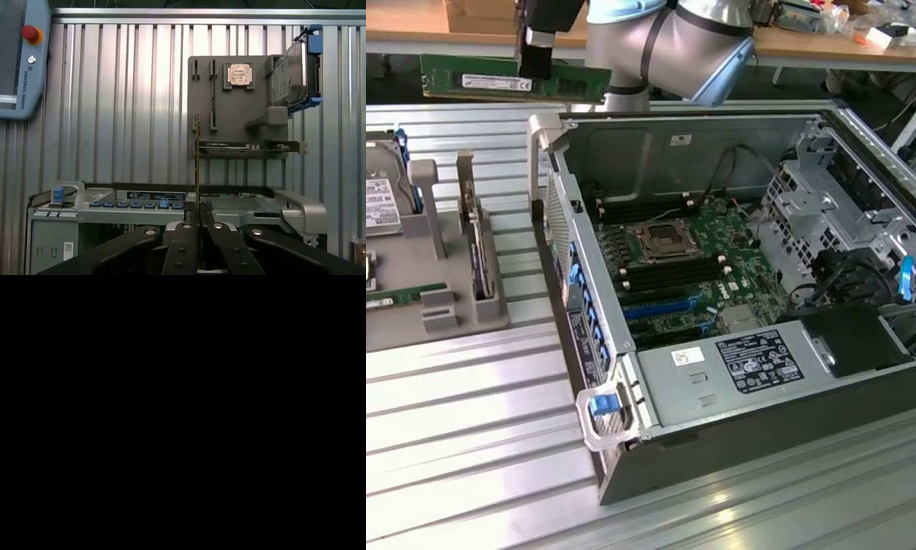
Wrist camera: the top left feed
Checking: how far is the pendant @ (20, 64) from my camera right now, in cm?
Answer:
45.9cm
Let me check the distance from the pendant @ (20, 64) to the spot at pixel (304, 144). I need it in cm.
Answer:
56.0cm
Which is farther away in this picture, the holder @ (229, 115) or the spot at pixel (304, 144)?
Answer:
the holder @ (229, 115)
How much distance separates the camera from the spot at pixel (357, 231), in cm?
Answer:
46.2cm
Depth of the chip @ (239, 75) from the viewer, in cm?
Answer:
46.0cm
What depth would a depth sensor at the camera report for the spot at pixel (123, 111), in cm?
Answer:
48.5cm
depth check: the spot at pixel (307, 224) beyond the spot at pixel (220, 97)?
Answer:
no
